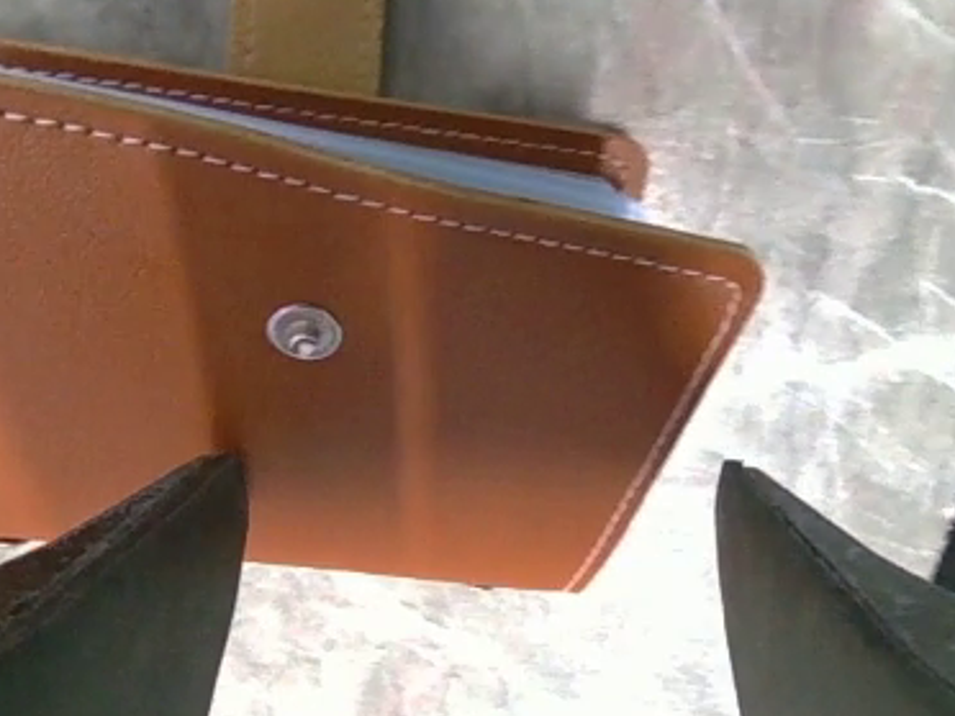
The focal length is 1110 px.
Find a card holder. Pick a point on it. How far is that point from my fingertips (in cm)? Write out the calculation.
Where the fingertips would meet: at (480, 478), depth ≈ 14.9 cm
Card holder: at (163, 288), depth ≈ 13.1 cm
Ahead = object depth − fingertip depth = 13.1 − 14.9 = -1.8 cm
Right of the fingertips ≈ -3.7 cm
Down from the fingertips ≈ -2.4 cm
Distance = √(ahead² + right² + down²) = √((-1.8)² + (-3.7)² + (-2.4)²) = 4.8 cm
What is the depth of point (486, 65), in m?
0.163
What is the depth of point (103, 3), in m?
0.151
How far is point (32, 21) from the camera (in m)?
0.150
